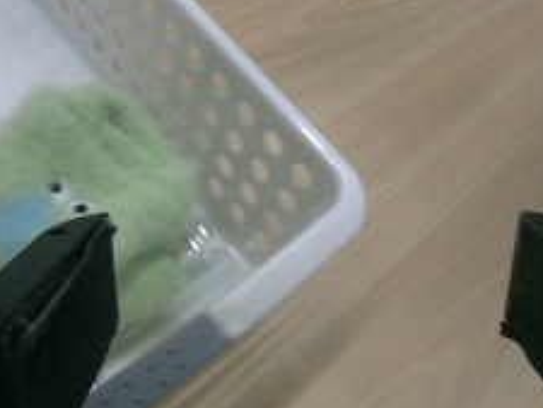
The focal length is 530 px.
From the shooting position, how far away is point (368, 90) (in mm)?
311

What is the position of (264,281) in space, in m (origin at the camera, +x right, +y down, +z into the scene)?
(-0.002, 0.020, 0.137)

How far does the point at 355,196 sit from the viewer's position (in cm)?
15.9

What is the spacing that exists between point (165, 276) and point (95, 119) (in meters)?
0.06

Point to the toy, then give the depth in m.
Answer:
(61, 170), 0.180 m

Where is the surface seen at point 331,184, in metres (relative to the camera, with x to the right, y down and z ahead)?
(0.019, -0.006, 0.165)

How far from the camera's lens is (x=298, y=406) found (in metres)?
0.20

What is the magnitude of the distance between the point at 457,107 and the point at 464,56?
5.2 centimetres

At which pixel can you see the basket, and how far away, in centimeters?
(293,143), 17.2 centimeters

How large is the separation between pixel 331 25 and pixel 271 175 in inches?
7.26

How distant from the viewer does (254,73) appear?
17.5cm

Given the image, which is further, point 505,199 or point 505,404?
point 505,199

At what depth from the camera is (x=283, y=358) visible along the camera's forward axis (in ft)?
0.70

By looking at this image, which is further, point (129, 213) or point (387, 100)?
point (387, 100)

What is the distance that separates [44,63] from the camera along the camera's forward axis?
0.26 meters

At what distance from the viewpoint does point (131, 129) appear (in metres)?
0.19

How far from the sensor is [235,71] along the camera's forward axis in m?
0.18

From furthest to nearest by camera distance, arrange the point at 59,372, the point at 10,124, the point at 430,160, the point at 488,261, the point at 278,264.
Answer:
the point at 430,160 > the point at 488,261 > the point at 10,124 > the point at 278,264 > the point at 59,372

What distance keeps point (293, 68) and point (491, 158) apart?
5.06 inches
